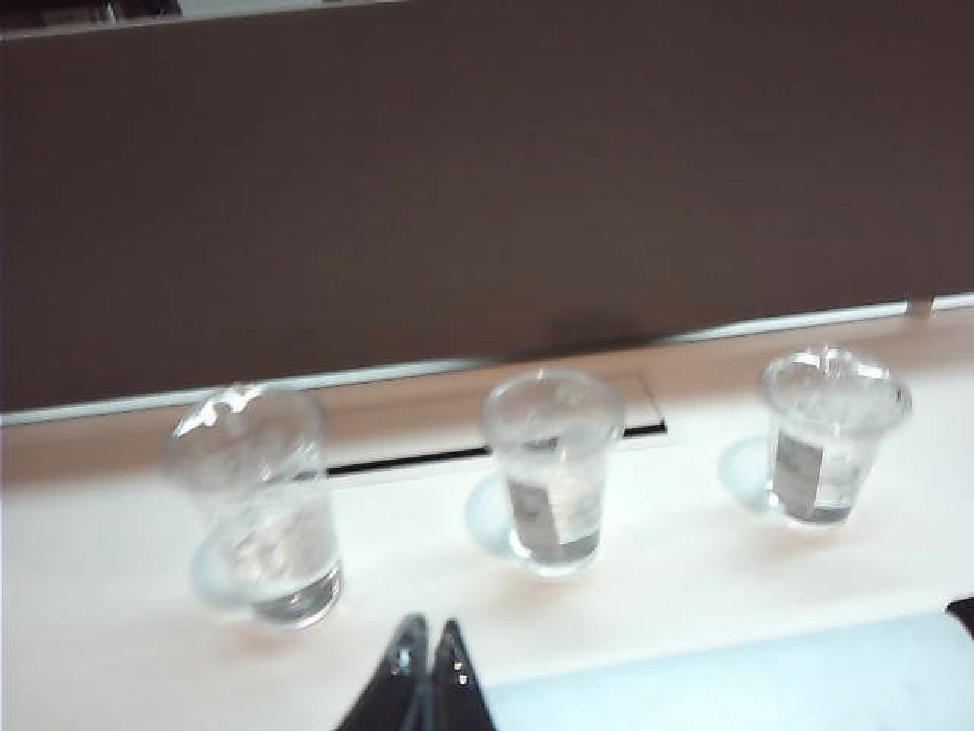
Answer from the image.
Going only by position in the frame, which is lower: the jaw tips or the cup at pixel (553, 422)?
the jaw tips

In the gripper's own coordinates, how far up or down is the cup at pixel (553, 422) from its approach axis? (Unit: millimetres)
down by 178 millimetres

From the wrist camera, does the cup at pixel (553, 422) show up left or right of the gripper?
right

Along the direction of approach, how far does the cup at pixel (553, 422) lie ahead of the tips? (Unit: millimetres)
323 millimetres

